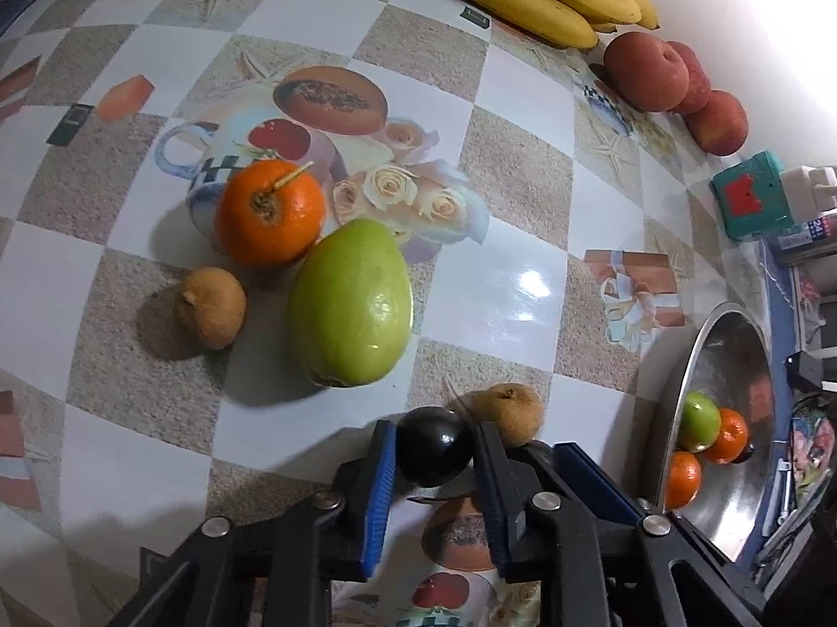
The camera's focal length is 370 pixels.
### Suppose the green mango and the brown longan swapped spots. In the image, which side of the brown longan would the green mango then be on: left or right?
Right

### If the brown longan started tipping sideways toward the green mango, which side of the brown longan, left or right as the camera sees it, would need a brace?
Left

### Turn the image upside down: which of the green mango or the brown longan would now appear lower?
The green mango

